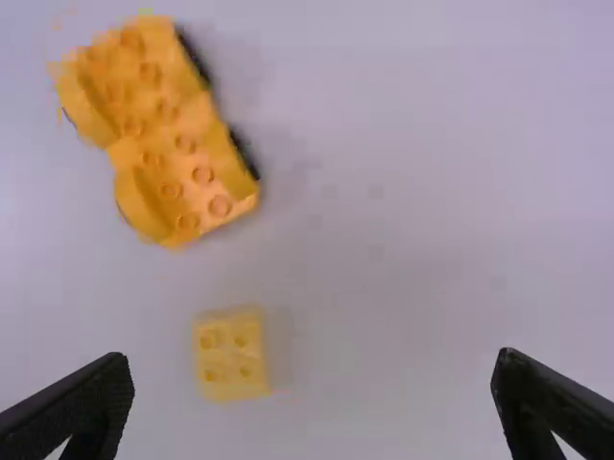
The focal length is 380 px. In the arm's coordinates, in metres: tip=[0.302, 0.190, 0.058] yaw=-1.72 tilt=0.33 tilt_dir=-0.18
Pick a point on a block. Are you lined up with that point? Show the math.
Block: at (228, 349)
Spot straight below the gripper: (309, 281)
Offset right in the image: about -0.037 m
Offset up in the image: about -0.027 m
Image right, in the arm's axes = (cos(yaw), sin(yaw)) = (cos(-1.72), sin(-1.72)) = (-0.149, -0.989)
Image up, in the arm's axes = (-sin(yaw), cos(yaw)) = (0.989, -0.149)
Move = offset right * image right + offset up * image up = -0.037 * (-0.149, -0.989) + (-0.027) * (0.989, -0.149) = (-0.021, 0.041) m
New position = tip + move = (0.302, 0.190) + (-0.021, 0.041) = (0.281, 0.231) m
Length of the move = sqrt((-0.021)^2 + 0.041^2) = 0.046 m
Lined up (within 0.02 m)? 0.046 >= 0.02, so no
